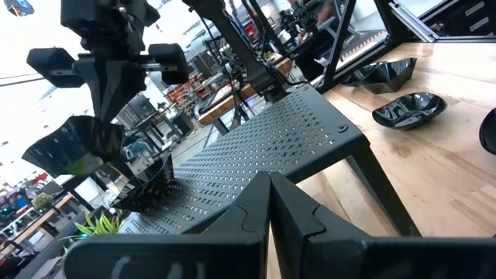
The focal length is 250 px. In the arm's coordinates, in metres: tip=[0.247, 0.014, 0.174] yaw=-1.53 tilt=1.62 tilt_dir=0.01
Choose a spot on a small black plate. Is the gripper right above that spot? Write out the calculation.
Small black plate: at (415, 108)
Where the gripper would land: below the image
Error right in the image ~ 0.189 m
Error up in the image ~ 0.274 m
Image right, in the arm's axes = (cos(yaw), sin(yaw)) = (cos(-1.53), sin(-1.53)) = (0.041, -0.999)
Image up, in the arm's axes = (-sin(yaw), cos(yaw)) = (0.999, 0.041)
Move = error right * image right + error up * image up = 0.189 * (0.041, -0.999) + 0.274 * (0.999, 0.041) = (0.281, -0.178) m
New position = tip + move = (0.247, 0.014) + (0.281, -0.178) = (0.528, -0.164) m
Distance to move = sqrt(0.281**2 + (-0.178)**2) = 0.333 m
Lined up (within 0.02 m)? 0.333 >= 0.02, so no
